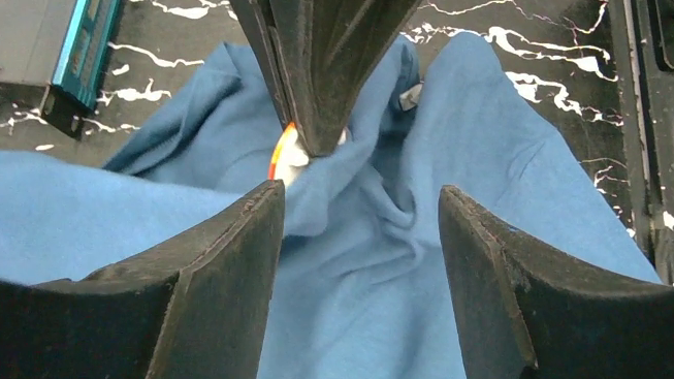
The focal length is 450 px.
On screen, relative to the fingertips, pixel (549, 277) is lower.
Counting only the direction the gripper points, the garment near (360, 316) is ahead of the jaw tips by 0.01 m.
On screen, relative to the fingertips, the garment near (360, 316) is lower.
